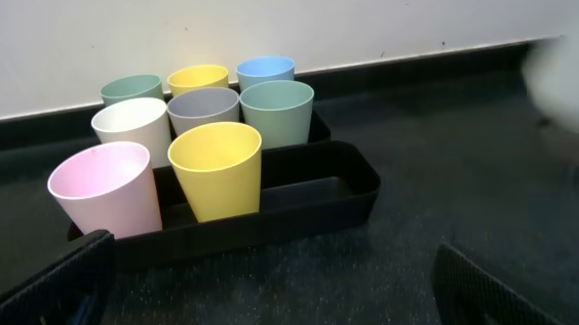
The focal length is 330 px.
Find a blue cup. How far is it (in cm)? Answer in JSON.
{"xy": [276, 71], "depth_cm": 43.6}
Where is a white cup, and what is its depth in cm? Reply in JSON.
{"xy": [125, 117], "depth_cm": 37.4}
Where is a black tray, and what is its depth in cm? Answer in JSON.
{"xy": [319, 177], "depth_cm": 36.7}
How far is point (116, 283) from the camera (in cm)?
28.0
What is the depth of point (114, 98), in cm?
40.7
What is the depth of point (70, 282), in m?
0.085
